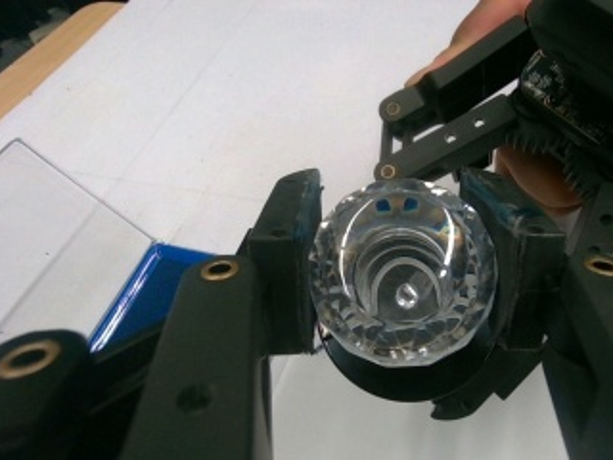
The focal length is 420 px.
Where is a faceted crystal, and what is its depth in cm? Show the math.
Location: (403, 252)
Edges: (403, 179), (403, 365)
Size in the image = 365 - 179 = 186 px
Physical size ≈ 4.0 cm
Depth = focal length · physical size / size in the image = 420 · 4.0 / 186 = 9.0 cm
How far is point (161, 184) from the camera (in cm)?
29.7
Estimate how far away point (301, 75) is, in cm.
35.9
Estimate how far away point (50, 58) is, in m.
0.436
